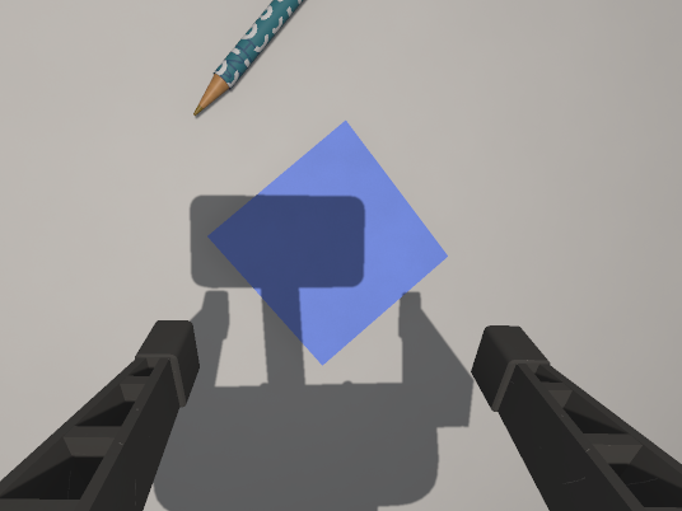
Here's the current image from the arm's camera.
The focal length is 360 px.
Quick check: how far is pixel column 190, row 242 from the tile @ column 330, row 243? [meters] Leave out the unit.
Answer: 0.072
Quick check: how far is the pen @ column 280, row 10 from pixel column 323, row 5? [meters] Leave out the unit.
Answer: 0.026
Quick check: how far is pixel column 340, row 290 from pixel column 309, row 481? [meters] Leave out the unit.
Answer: 0.113
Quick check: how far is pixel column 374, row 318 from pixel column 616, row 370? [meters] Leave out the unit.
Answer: 0.166
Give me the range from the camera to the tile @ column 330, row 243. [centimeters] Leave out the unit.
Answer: 18.8
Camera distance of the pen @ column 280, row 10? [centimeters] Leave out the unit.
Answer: 16.9
